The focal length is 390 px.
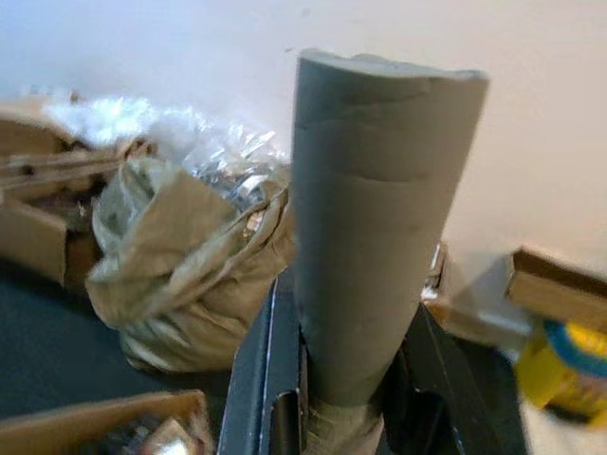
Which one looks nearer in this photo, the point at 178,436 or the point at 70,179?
the point at 178,436

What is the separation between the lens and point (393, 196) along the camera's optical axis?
68 millimetres

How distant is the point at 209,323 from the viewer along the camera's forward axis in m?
0.861

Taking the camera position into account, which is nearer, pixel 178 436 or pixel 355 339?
pixel 355 339

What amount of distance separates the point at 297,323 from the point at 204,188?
86.5 cm

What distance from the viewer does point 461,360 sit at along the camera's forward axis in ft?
0.240

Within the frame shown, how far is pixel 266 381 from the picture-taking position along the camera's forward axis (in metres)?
0.065

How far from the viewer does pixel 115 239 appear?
2.785ft

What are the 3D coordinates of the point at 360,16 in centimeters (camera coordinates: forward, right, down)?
(93.0, 14.0, -50.3)

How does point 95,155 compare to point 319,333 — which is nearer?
point 319,333

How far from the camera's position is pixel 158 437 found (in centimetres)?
68.5

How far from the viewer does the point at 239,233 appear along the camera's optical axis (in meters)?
0.848

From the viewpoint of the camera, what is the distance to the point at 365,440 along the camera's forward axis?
3.30 inches

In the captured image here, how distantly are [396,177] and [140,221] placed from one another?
733 millimetres

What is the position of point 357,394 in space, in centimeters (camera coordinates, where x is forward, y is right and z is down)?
(7.5, 1.0, 3.3)

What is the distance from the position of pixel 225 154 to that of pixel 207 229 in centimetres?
27.3

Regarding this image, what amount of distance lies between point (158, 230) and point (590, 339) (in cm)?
100.4

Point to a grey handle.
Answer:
(376, 217)
